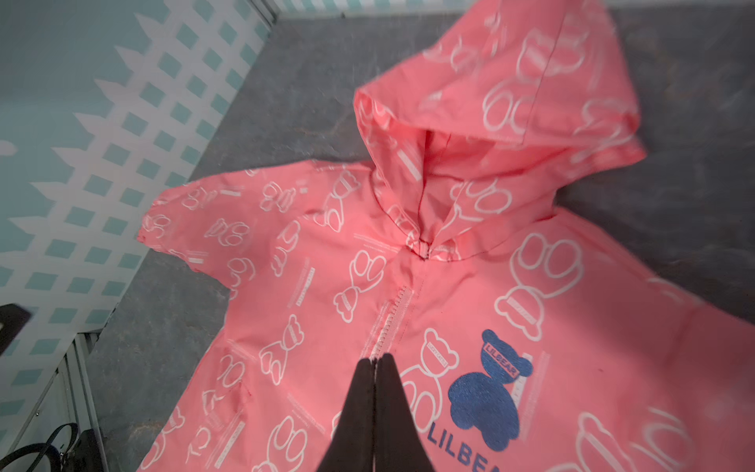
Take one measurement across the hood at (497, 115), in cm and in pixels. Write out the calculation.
Physical size ≈ 17.0 cm
Edge pixels: (446, 33), (553, 203)
Apparent size = √((553 − 446)² + (203 − 33)²) = 201 px
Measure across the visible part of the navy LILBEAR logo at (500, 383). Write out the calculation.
Physical size ≈ 5.6 cm
Edge pixels: (475, 426), (518, 355)
Apparent size = √((518 − 475)² + (426 − 355)²) = 83 px
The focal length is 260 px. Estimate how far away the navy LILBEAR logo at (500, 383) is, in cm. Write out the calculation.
Distance from the camera = focal length × physical size / apparent size = 260 × 5.6 / 83 = 17.5 cm
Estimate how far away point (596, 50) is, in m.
0.185
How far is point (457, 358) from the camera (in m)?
0.200
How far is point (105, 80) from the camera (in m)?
0.439
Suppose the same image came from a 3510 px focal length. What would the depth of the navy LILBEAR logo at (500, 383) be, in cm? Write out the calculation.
Distance from the camera = focal length × physical size / apparent size = 3510 × 5.6 / 83 = 236.8 cm
